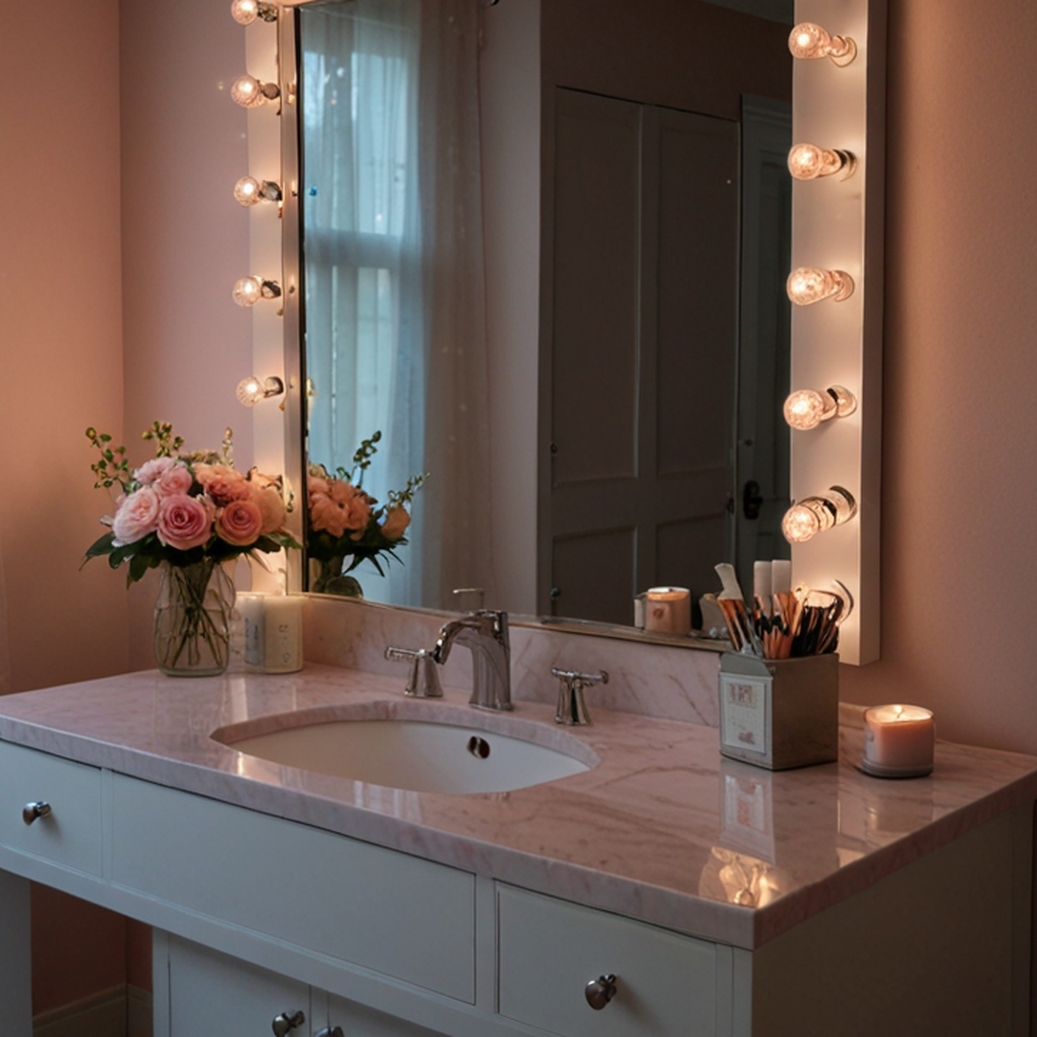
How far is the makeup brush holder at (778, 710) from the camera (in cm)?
167.7
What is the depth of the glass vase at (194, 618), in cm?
230.9
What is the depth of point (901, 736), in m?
1.613
